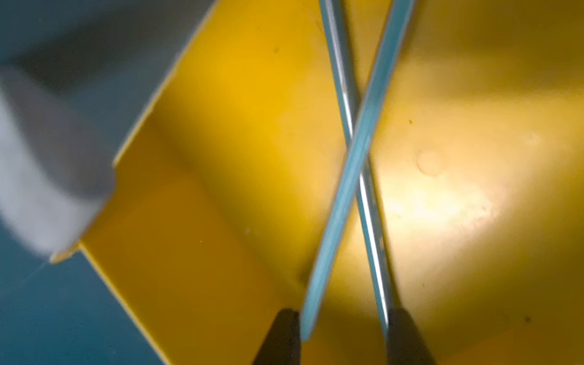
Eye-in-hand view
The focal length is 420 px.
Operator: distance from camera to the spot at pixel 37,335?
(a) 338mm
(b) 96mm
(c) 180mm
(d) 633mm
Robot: a
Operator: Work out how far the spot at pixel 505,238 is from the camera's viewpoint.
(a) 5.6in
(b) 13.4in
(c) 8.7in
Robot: a
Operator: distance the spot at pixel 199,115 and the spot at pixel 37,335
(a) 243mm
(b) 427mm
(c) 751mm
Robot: a
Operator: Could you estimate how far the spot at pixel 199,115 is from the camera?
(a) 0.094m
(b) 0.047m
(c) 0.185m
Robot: c
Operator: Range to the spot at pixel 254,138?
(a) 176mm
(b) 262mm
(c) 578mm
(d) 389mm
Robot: a
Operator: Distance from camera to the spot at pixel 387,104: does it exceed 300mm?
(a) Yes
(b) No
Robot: b
